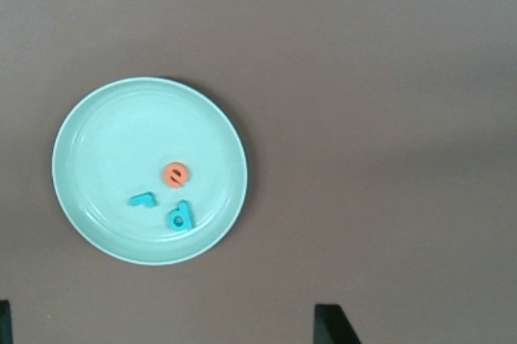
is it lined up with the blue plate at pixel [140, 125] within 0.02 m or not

No.

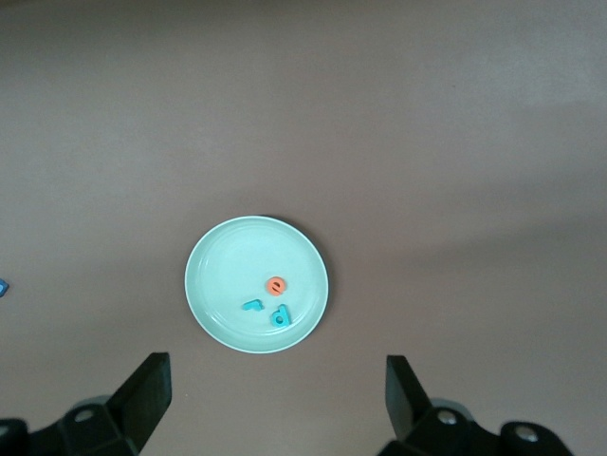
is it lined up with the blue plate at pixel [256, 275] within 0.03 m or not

No.

